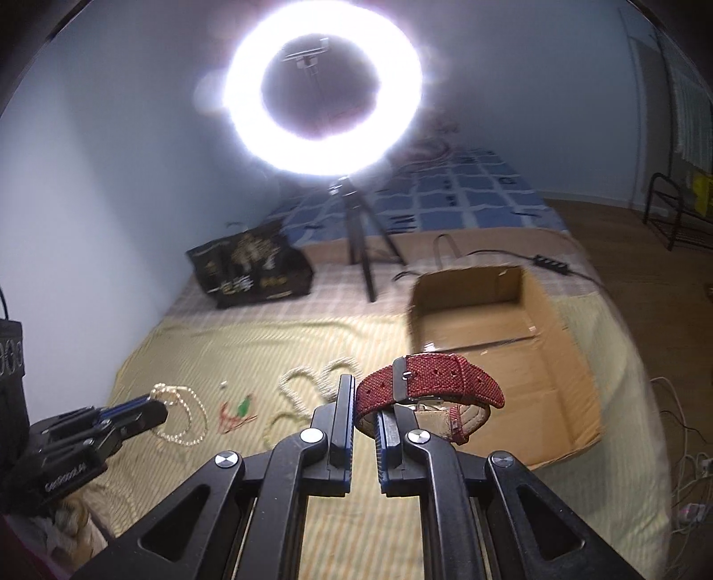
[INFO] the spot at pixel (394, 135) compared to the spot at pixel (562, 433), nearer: the spot at pixel (562, 433)
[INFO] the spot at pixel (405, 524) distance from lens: 20.0 centimeters
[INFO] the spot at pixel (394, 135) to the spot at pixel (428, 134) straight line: 77.6 centimeters
